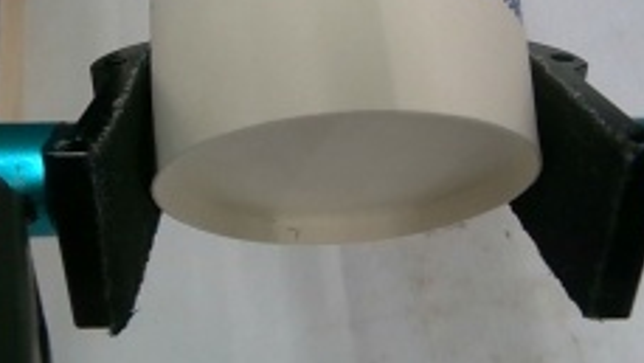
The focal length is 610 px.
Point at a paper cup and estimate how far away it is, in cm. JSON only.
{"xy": [344, 88], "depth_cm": 6.8}
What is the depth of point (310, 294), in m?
0.221
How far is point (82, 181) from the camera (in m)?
0.073
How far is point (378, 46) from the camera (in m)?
0.069
